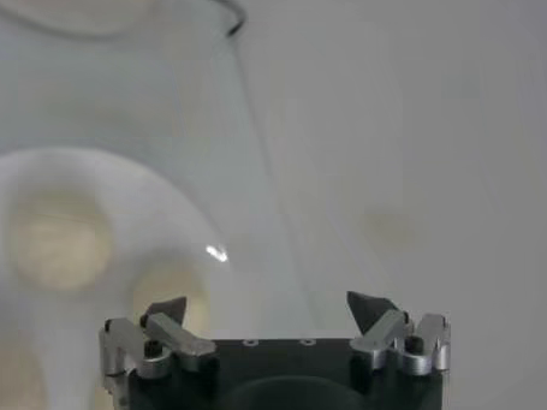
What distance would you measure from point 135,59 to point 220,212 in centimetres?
21.4

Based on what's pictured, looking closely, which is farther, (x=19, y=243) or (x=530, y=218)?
(x=530, y=218)

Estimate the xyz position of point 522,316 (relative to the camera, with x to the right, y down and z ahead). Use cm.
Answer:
(27.3, 12.3, 44.6)

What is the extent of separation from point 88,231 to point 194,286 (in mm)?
122

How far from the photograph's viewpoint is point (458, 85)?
472mm

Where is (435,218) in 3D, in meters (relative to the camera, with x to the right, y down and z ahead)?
(0.195, 0.016, 0.488)

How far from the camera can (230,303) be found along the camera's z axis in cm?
44.0

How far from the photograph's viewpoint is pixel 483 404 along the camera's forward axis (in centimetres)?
46.7

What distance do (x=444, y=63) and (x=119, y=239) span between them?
415 mm

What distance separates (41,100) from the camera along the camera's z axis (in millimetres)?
355

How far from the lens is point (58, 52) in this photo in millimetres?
388

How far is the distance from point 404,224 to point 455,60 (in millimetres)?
201

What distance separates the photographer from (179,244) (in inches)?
15.89

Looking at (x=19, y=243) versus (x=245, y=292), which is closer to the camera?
(x=19, y=243)

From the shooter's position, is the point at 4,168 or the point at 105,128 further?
the point at 105,128

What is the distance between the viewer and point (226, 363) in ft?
0.498

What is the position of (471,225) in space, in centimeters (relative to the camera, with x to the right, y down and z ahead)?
(22.8, 2.4, 46.8)

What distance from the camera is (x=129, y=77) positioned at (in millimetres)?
455

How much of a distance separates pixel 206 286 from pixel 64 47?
0.287 metres

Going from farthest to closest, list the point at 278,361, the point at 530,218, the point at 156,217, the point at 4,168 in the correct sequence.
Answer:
the point at 530,218
the point at 156,217
the point at 4,168
the point at 278,361

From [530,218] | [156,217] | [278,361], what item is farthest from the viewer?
[530,218]

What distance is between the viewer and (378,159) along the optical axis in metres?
0.520

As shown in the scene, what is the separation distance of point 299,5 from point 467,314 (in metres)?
0.464
